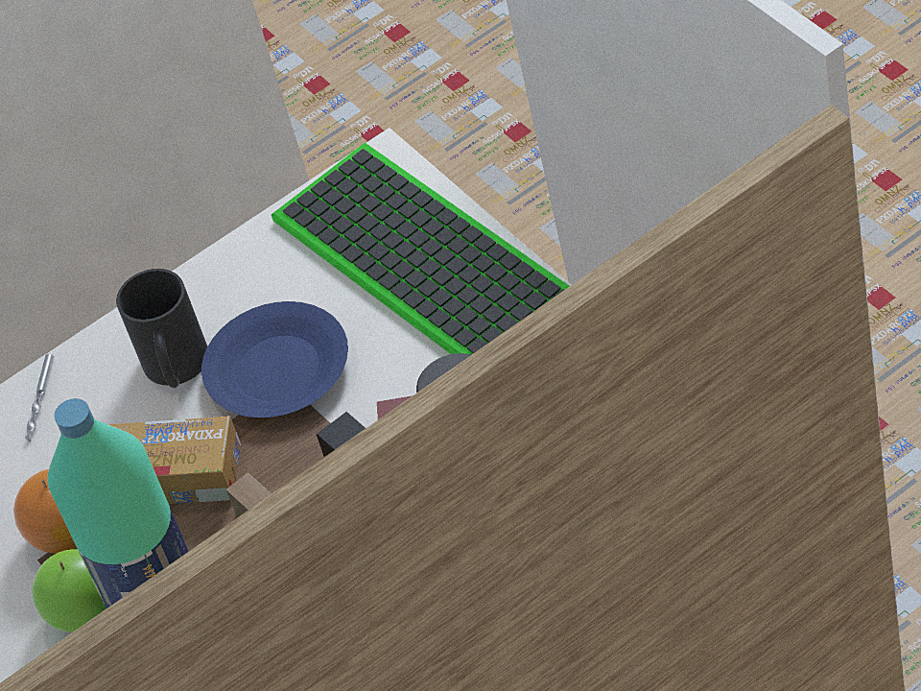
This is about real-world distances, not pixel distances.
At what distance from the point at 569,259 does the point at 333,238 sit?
495mm

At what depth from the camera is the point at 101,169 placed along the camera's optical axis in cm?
305.7

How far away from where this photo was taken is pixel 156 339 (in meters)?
2.624

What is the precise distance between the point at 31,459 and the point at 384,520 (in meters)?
0.805

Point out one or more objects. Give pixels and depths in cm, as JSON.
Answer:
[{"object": "bottle", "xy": [111, 503], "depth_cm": 230.7}]

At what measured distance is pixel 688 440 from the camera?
213.3cm

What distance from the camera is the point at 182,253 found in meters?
3.212

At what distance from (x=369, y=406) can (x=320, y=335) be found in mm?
100

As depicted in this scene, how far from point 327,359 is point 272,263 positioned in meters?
0.159

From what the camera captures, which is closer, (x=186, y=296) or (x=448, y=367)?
(x=448, y=367)

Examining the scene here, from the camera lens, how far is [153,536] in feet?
7.754

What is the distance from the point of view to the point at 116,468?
90.66 inches

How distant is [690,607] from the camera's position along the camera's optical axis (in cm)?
227.7

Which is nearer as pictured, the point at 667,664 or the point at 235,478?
the point at 667,664

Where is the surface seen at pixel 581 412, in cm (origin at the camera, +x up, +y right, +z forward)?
(-4.9, 9.0, 202.3)

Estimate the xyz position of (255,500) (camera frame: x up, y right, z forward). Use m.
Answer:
(-0.143, -0.189, 2.534)

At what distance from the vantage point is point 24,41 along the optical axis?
2.887m

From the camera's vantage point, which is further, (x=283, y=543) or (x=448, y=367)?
(x=448, y=367)
